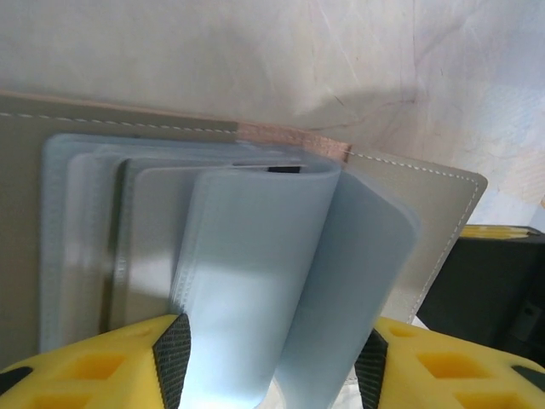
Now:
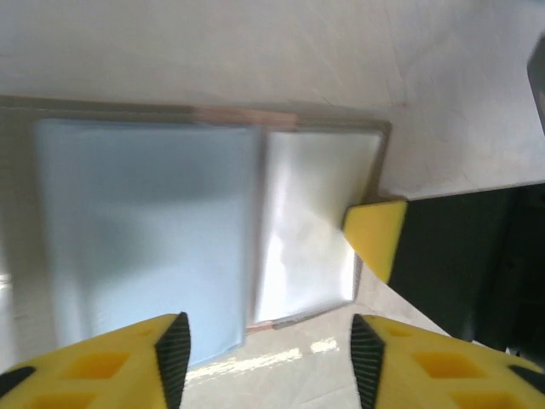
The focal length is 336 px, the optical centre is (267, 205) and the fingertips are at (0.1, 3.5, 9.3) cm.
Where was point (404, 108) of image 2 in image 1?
[411, 105]
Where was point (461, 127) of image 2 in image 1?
[456, 122]
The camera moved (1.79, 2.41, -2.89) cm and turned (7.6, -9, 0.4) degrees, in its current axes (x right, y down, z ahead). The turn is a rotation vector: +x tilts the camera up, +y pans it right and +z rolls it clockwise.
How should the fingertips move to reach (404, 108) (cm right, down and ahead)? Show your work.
In image 1: (411, 105)
Lens distortion: small
Without the rotation = (411, 105) rotated by (-7.6, 9, -0.4) degrees = (472, 145)
Parallax in x = 472 − 404 = 68 px
Pixels from centre = 472 − 267 = 205 px
Depth = (focal length × move right − pixels from centre × move ahead) ÷ parallax = (336 × 1.79 − 205 × (-2.89)) ÷ 68 = (601.44 − (-592.45)) ÷ 68 = 1193.89 ÷ 68 = 17.6 cm
Right of the camera = (x − centre x) × depth ÷ focal length = (404 − 267) × 17.6 ÷ 336 = 7.2 cm
Down from the camera = (y − centre y) × depth ÷ focal length = (108 − 205) × 17.6 ÷ 336 = -5.1 cm
Offset = (right, down, depth) − fingertips = (7.2, -5.1, 17.6) − (0.1, 3.5, 9.3) = (7.1, -8.6, 8.3) cm
Between the fingers? no
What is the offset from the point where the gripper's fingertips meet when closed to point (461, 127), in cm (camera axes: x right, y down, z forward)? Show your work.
In image 1: (456, 122)
Lens distortion: small
Without the rotation = (456, 122) rotated by (-7.6, 9, -0.4) degrees = (526, 160)
Parallax in x = 526 − 461 = 65 px
Pixels from centre = 526 − 267 = 259 px
Depth = (focal length × move right − pixels from centre × move ahead) ÷ parallax = (336 × 1.79 − 259 × (-2.89)) ÷ 65 = (601.44 − (-748.51)) ÷ 65 = 1349.95 ÷ 65 = 20.8 cm
Right of the camera = (x − centre x) × depth ÷ focal length = (461 − 267) × 20.8 ÷ 336 = 12.0 cm
Down from the camera = (y − centre y) × depth ÷ focal length = (127 − 205) × 20.8 ÷ 336 = -4.8 cm
Offset = (right, down, depth) − fingertips = (12.0, -4.8, 20.8) − (0.1, 3.5, 9.3) = (11.9, -8.3, 11.5) cm
Between the fingers? no
